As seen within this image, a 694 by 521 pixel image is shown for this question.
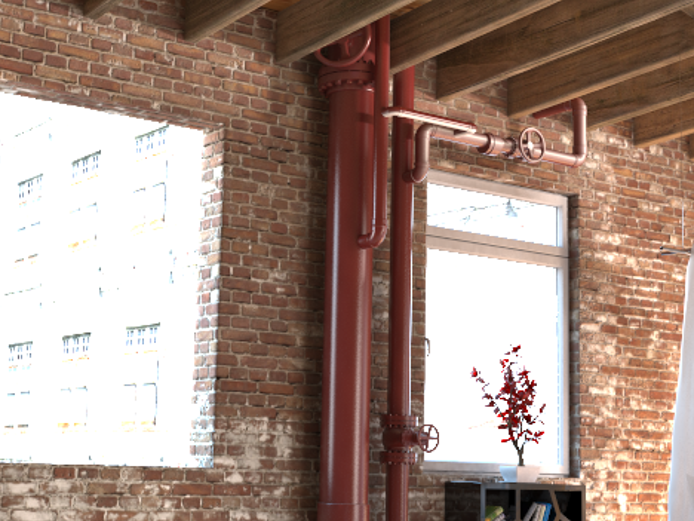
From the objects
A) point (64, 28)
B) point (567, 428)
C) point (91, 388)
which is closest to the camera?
point (64, 28)

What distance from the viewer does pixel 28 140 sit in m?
35.4

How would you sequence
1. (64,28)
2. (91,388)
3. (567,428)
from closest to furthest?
(64,28), (567,428), (91,388)

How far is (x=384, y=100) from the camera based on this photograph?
7.00 meters

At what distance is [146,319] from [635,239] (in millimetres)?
21191

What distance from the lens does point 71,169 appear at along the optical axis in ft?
108

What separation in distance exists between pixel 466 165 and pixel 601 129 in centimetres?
126

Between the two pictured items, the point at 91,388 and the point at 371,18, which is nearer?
the point at 371,18

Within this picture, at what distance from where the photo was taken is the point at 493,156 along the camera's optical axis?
320 inches

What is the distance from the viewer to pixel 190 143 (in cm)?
2832

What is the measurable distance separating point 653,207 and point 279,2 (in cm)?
327

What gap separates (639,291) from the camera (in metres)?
8.81

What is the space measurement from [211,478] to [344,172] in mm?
1767

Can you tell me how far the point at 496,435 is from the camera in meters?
8.00

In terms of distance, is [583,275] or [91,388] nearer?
[583,275]

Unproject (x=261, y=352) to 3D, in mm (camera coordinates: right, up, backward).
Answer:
(-449, -486, -6902)

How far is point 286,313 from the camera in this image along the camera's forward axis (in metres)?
7.03

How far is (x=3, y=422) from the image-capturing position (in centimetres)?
3460

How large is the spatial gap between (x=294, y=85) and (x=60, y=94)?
1.40 metres

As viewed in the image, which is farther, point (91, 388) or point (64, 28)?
point (91, 388)

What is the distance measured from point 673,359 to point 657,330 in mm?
248

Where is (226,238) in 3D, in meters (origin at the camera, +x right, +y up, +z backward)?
(-0.64, 0.12, -6.84)

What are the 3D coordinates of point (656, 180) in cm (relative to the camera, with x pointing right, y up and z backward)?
(209, 54, -904)
